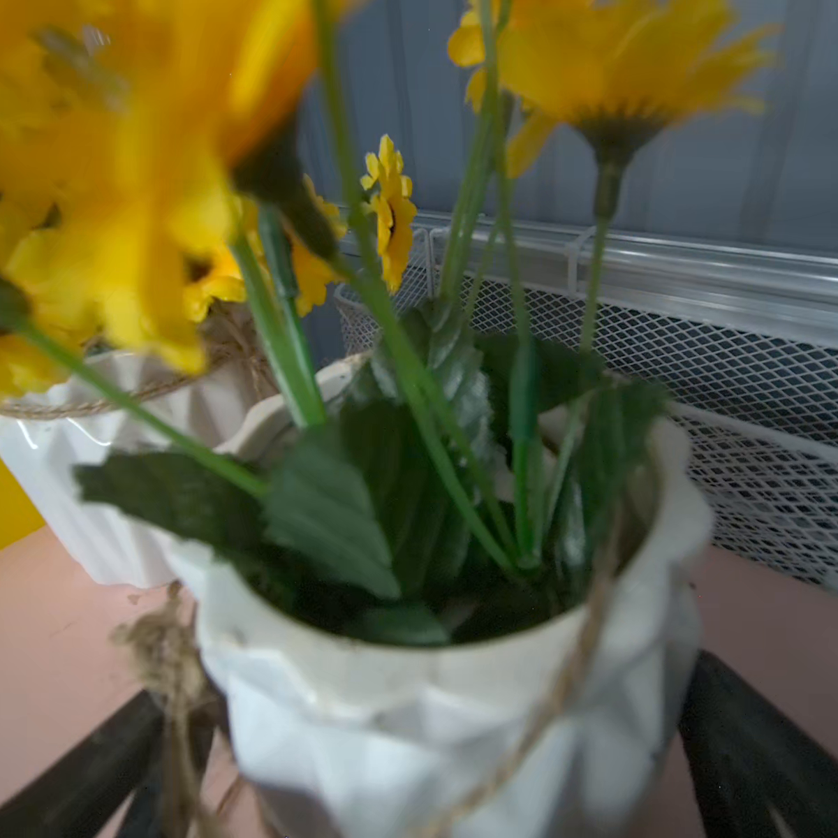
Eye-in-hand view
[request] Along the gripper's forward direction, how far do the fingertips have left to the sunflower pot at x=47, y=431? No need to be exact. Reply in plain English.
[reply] That'd be 5 centimeters.
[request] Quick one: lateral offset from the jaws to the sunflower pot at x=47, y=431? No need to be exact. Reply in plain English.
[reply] Looks like 12 centimeters left.
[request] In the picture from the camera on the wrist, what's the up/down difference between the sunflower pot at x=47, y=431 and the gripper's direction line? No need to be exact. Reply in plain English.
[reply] About 2 centimeters up.
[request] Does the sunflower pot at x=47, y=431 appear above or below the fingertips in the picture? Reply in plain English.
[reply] In the picture, the sunflower pot at x=47, y=431 is above the fingertips.
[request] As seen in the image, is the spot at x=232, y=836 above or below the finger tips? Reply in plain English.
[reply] In the image, the spot at x=232, y=836 is below the finger tips.
